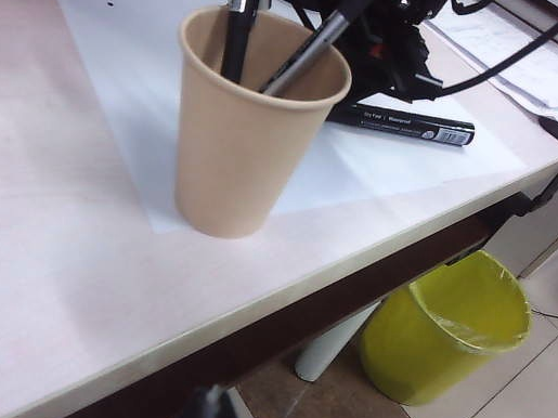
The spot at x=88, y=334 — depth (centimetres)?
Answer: 19.4 centimetres
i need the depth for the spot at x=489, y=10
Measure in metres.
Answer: 0.676 metres
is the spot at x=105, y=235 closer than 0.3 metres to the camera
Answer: yes
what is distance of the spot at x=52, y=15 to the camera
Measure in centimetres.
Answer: 34.8 centimetres
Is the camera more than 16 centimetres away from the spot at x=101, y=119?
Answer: yes
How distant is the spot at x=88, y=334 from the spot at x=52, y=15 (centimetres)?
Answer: 25.8 centimetres
